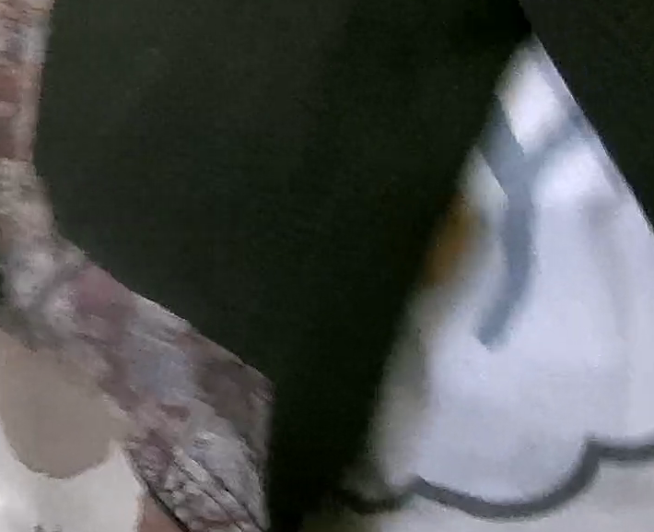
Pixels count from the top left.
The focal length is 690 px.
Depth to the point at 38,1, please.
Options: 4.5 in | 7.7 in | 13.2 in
13.2 in
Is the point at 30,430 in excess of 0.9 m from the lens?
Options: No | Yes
No
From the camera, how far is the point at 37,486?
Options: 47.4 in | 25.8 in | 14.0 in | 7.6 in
14.0 in
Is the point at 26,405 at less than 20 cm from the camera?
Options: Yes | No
No
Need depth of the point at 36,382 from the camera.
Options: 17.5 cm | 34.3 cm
34.3 cm
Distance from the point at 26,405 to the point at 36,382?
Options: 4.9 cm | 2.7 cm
2.7 cm
